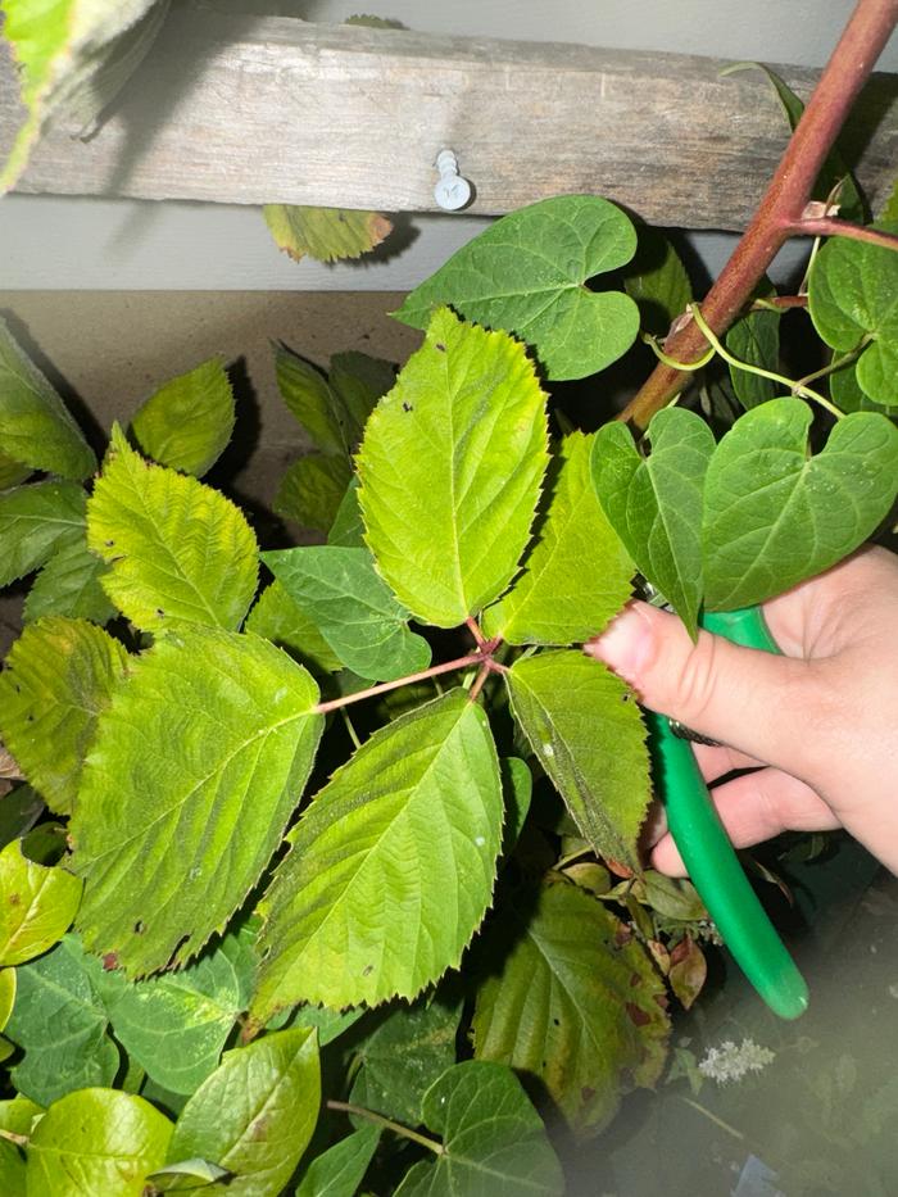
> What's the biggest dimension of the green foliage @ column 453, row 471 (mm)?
74
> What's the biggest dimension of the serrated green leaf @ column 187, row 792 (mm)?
89
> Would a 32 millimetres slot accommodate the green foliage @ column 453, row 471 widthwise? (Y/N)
N
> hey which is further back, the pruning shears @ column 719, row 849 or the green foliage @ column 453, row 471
pruning shears
